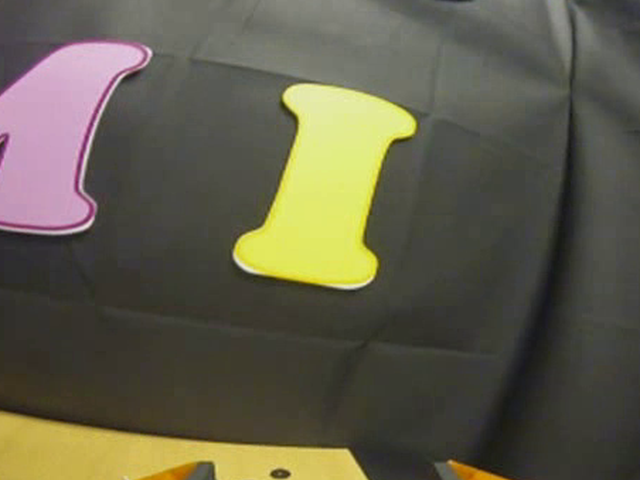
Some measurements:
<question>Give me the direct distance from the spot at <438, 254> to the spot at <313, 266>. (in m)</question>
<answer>0.161 m</answer>
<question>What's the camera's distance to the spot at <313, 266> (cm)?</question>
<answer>48.7 cm</answer>
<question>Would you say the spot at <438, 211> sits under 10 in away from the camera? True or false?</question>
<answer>false</answer>
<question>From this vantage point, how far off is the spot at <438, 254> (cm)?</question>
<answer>52.8 cm</answer>
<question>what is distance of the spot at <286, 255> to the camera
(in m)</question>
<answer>0.478 m</answer>
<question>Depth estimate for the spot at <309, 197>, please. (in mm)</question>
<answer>476 mm</answer>
